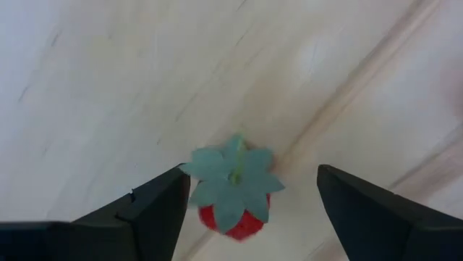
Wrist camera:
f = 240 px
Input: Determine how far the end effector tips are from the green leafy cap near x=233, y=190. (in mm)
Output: 16
